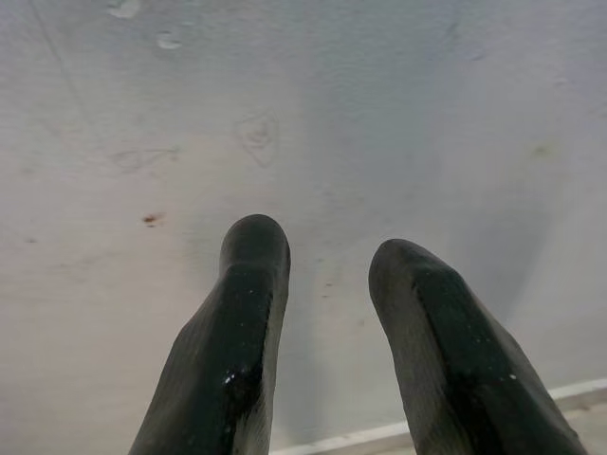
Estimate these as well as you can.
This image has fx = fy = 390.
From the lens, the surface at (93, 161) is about 10 inches away.
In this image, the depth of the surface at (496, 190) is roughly 14 inches.
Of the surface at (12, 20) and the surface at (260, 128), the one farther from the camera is the surface at (260, 128).
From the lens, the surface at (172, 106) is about 10 inches away.
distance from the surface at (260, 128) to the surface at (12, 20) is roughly 6 inches
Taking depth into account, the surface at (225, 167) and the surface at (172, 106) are 2 inches apart.
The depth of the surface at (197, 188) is 12 inches.
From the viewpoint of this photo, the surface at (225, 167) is 11 inches away.
